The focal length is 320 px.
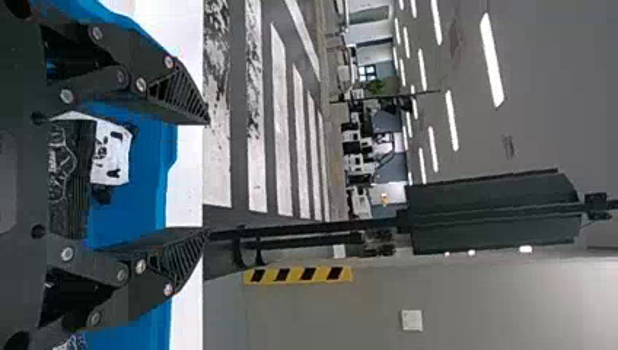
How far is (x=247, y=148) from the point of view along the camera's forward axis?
103.89 inches

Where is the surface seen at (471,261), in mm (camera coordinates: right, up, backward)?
(1032, -578, -2062)

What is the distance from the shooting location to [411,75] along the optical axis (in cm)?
764.9

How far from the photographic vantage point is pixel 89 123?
9.59 inches

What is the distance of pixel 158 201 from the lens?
30.8 cm

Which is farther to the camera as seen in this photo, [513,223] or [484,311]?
[484,311]

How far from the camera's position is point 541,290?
74.62 inches

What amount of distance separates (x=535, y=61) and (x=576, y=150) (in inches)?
42.02

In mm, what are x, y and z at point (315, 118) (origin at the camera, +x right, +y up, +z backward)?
(29, 1014, -5879)

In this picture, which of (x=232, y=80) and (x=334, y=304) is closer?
(x=334, y=304)

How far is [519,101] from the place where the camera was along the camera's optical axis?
3.565 meters

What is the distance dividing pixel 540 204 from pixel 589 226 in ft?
5.836

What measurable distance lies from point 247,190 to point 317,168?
3.075 meters

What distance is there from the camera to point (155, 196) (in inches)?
12.14

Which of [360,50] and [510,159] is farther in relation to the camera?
[360,50]

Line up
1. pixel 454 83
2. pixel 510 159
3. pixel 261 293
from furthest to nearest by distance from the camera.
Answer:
1. pixel 454 83
2. pixel 510 159
3. pixel 261 293

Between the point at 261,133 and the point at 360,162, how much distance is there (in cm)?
625.9

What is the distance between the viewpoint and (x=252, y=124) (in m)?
2.809

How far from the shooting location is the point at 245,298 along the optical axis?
227.2cm

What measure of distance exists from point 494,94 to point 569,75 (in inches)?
58.30

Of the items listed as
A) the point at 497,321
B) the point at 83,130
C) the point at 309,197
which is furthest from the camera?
the point at 309,197

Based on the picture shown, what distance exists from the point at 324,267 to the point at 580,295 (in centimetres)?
154.1

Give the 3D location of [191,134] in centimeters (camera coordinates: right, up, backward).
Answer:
(-19.3, 6.1, -49.8)
